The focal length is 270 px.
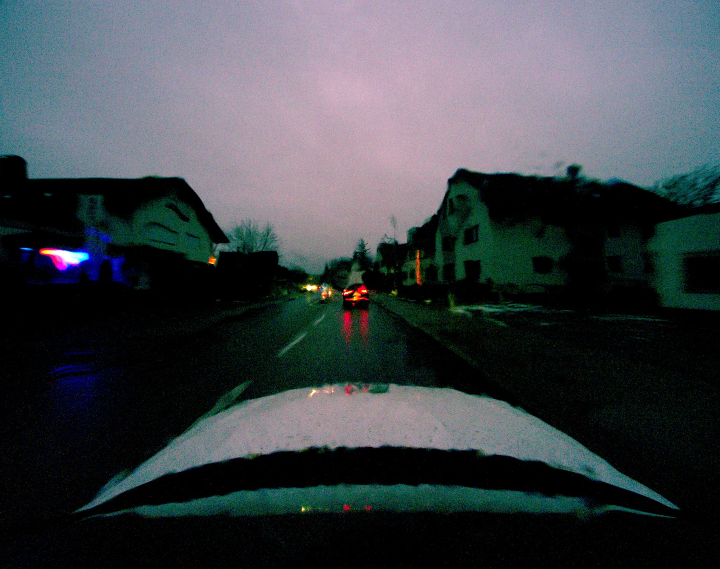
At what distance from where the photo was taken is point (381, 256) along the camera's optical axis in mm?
59245

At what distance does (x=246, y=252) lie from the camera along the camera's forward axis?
37982mm

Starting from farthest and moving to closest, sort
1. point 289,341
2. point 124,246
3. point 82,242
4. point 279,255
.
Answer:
point 279,255
point 124,246
point 82,242
point 289,341

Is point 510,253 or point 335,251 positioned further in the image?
point 335,251

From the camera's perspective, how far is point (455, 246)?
25.0m

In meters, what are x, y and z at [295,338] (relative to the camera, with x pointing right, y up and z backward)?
(-1.97, -1.56, -7.67)

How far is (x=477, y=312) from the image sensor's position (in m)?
11.9

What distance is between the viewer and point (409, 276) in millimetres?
40278

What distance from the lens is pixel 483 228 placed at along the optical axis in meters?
20.4

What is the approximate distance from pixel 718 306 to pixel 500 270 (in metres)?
10.4

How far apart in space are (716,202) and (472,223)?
1322 cm

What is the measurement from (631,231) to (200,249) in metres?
38.6

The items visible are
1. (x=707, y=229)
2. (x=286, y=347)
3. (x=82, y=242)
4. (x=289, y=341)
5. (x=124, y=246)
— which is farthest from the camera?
(x=124, y=246)

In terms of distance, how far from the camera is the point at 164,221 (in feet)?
75.3

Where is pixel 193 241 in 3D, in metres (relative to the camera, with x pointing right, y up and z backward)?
(-17.33, 4.17, -27.21)

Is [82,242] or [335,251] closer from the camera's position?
[82,242]

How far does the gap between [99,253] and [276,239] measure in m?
26.9

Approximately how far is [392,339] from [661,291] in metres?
11.9

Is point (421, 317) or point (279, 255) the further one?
point (279, 255)

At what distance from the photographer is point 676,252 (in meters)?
10.5

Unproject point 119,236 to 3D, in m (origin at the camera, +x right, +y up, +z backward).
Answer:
(-17.73, 3.29, -19.46)

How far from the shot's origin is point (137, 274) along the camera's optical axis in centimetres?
1981

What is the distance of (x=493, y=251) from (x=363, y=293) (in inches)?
384
